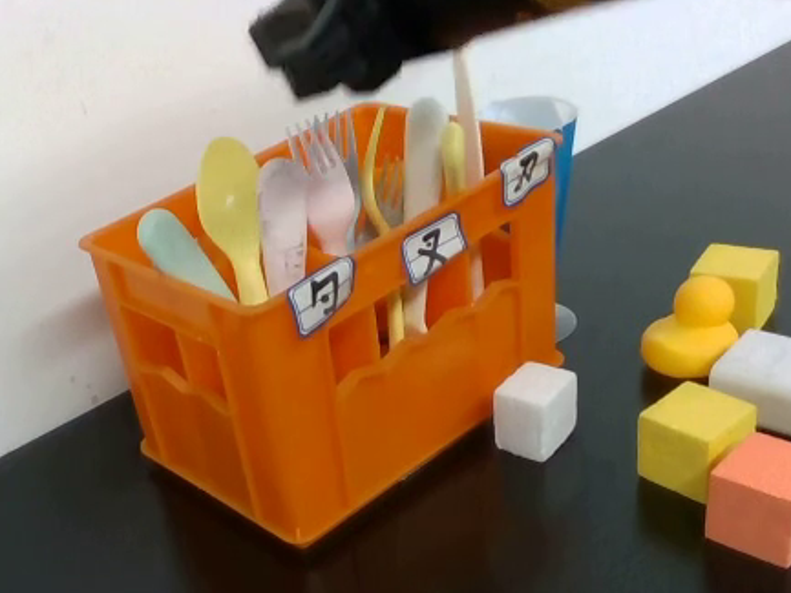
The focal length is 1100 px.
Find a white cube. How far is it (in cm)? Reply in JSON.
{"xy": [536, 402], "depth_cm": 52.9}
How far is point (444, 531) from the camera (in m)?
0.515
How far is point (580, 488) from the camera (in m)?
0.522
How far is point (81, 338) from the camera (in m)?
0.656
